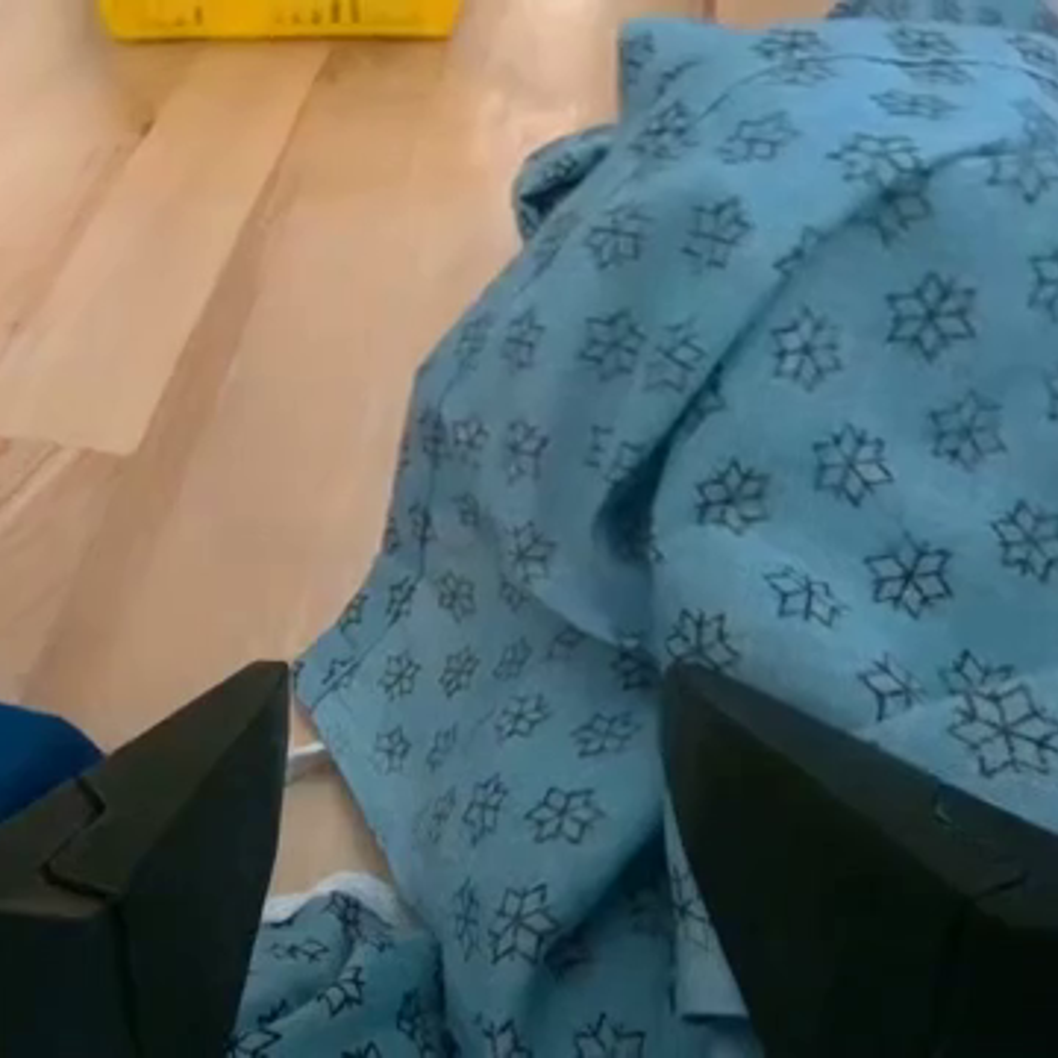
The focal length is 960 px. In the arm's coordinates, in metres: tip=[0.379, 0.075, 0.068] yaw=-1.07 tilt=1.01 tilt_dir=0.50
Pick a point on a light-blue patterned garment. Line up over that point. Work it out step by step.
Light-blue patterned garment: at (877, 430)
Spot straight below the gripper: (482, 792)
Error right in the image: about 0.043 m
Error up in the image: about 0.024 m
Image right, in the arm's axes = (cos(yaw), sin(yaw)) = (cos(-1.07), sin(-1.07)) = (0.480, -0.877)
Image up, in the arm's axes = (-sin(yaw), cos(yaw)) = (0.877, 0.480)
Move = error right * image right + error up * image up = 0.043 * (0.480, -0.877) + 0.024 * (0.877, 0.480) = (0.042, -0.026) m
New position = tip + move = (0.379, 0.075) + (0.042, -0.026) = (0.421, 0.049) m
Distance to move = sqrt(0.042^2 + (-0.026)^2) = 0.049 m
Already lined up (within 0.02 m)? 0.049 >= 0.02, so no
